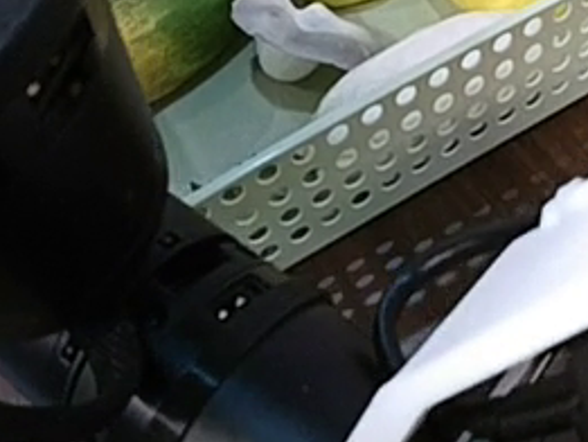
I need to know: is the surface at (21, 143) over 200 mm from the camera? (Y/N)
N
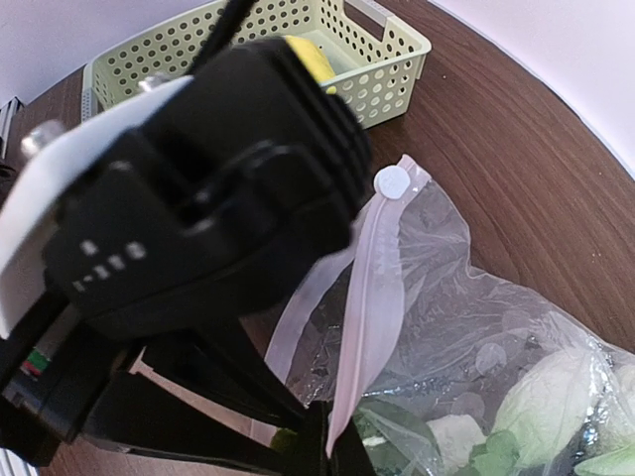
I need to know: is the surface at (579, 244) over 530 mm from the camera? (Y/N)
N
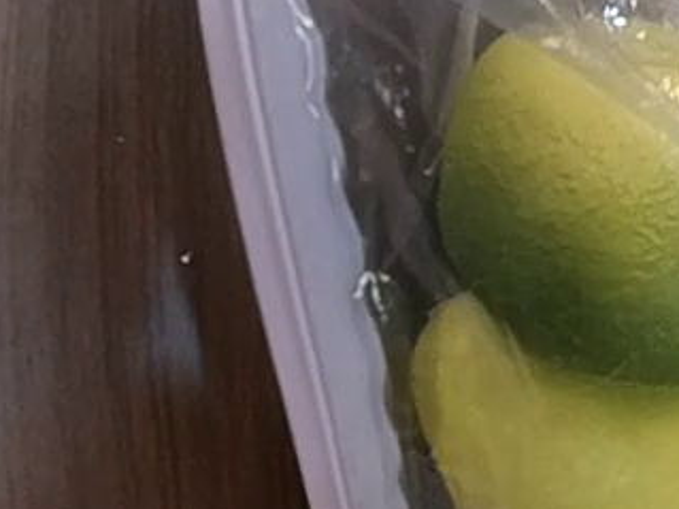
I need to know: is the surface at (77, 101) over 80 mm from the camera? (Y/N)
Y
